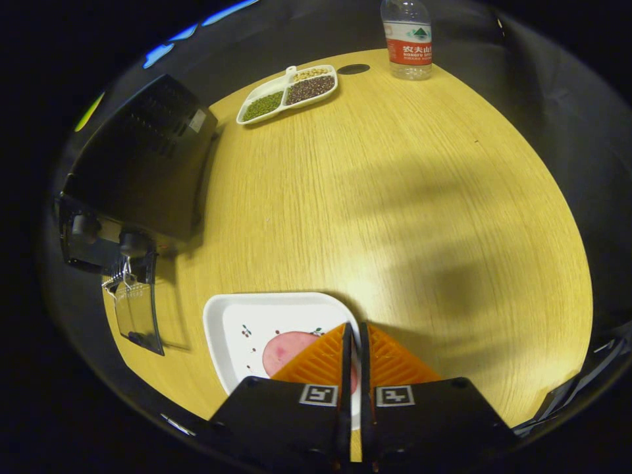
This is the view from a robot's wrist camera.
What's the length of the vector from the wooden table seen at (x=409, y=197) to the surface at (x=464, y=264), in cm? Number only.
7.4

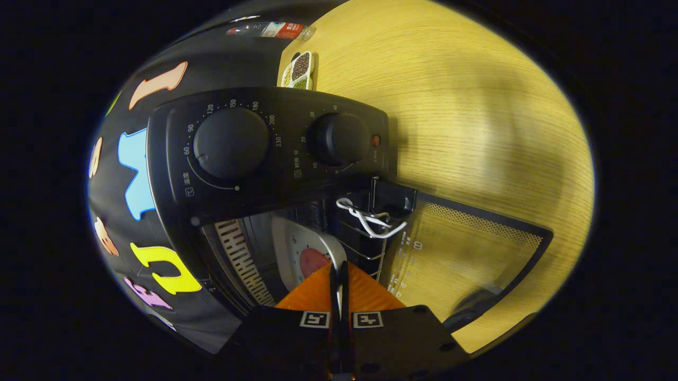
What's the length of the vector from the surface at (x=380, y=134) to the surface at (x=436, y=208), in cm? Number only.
9.5

